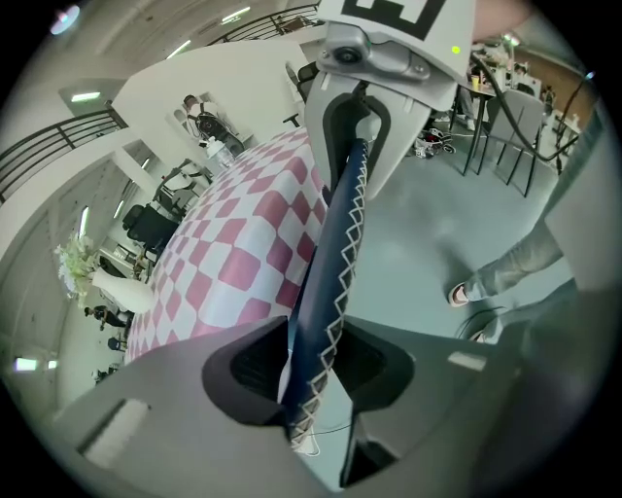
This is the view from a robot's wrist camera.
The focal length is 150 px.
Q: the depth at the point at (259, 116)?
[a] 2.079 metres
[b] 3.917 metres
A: [a]
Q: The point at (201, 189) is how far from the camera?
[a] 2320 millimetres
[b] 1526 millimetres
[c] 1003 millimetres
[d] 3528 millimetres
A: [a]
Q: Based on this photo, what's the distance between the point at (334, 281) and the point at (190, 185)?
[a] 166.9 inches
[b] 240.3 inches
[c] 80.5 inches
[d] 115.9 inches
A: [d]
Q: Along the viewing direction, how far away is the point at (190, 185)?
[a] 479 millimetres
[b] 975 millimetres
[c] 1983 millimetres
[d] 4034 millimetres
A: [c]
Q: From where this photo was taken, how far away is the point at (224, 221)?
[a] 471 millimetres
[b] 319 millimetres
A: [b]
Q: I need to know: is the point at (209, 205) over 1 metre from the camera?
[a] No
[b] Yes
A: [a]
